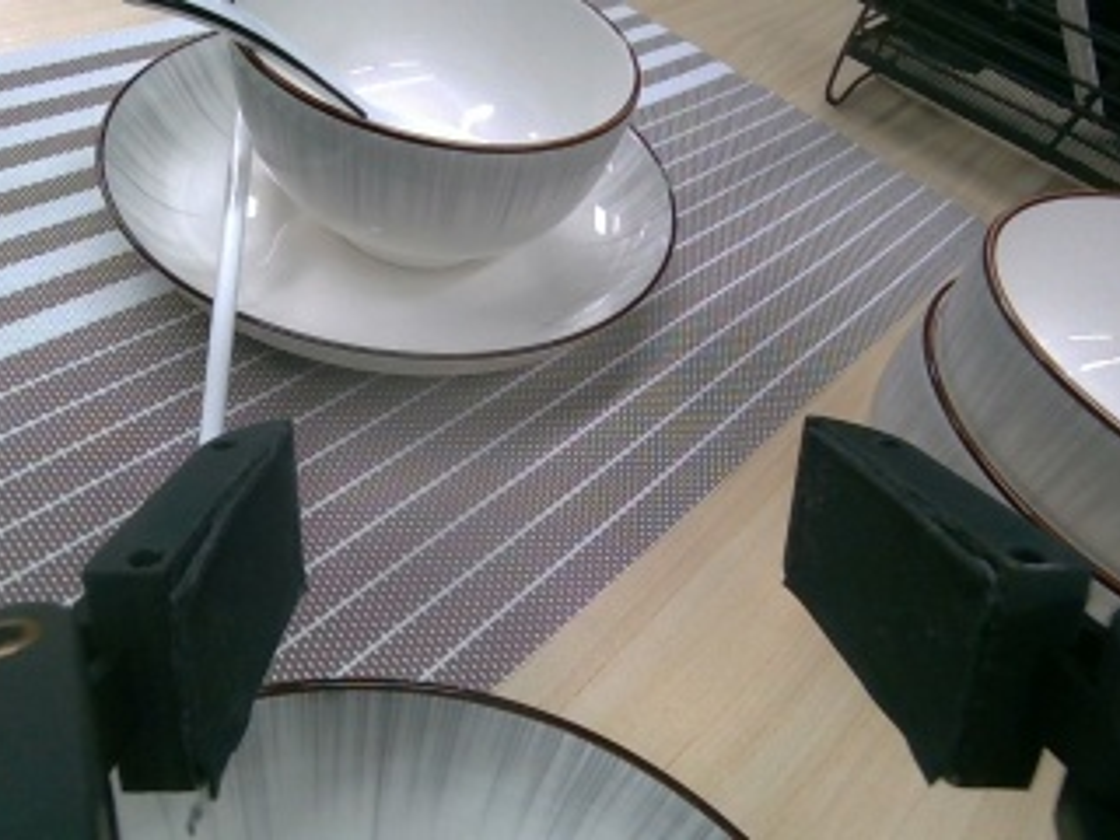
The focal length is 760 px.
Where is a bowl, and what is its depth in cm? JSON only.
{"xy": [502, 78], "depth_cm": 25.2}
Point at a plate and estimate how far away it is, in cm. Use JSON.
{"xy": [351, 309], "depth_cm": 23.1}
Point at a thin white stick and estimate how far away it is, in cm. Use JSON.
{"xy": [239, 190], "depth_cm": 20.7}
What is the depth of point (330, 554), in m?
0.189
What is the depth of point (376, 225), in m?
0.201
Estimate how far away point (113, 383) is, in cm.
20.8
